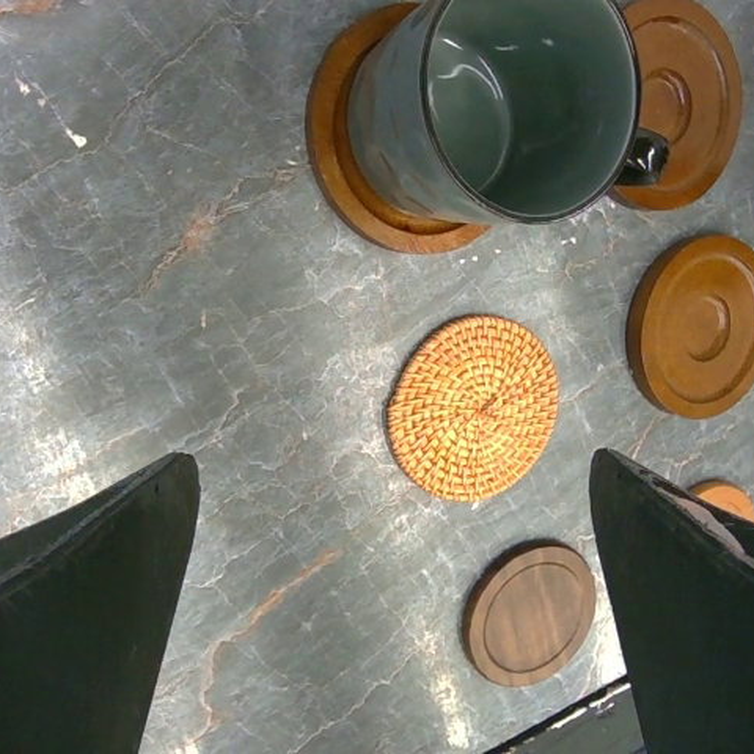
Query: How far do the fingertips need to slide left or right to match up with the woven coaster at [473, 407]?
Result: 4.1 cm to the right
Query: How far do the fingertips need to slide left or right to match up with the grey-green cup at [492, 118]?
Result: 4.7 cm to the right
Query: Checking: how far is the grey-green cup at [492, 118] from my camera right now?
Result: 31.5 cm
